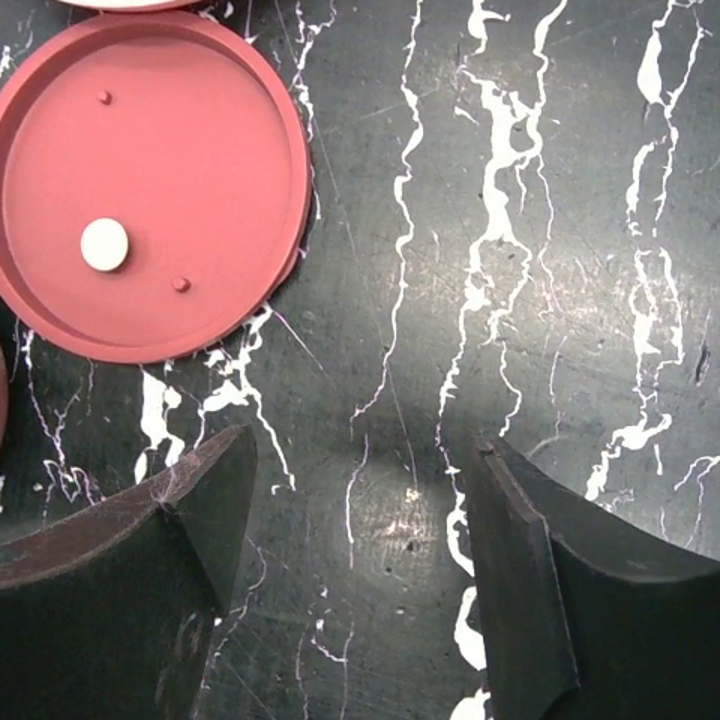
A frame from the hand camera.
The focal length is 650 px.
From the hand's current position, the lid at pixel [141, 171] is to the left.
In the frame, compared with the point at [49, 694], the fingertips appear higher.
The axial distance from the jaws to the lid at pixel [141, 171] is 0.157m.
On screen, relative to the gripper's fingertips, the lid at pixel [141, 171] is higher.
